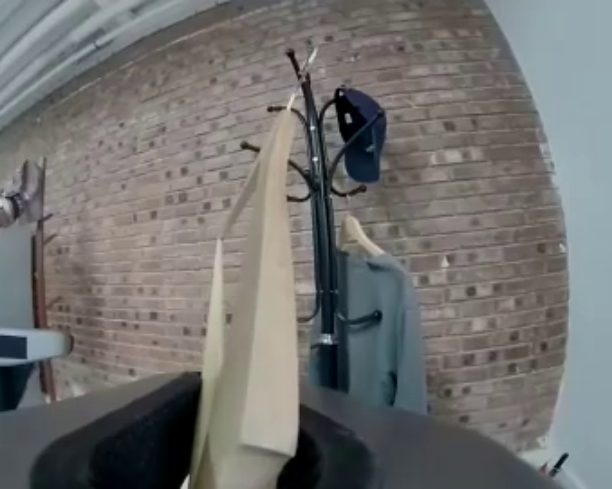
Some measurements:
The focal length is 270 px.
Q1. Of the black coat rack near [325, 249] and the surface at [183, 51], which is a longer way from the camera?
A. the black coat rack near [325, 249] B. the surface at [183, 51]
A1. B

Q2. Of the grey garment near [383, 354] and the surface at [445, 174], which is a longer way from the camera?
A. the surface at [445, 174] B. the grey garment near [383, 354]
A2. A

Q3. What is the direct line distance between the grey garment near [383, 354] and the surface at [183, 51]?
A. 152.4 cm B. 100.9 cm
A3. A

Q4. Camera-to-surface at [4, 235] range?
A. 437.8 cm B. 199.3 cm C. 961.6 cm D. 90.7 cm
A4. D

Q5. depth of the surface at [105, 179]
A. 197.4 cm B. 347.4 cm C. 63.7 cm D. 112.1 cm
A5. D

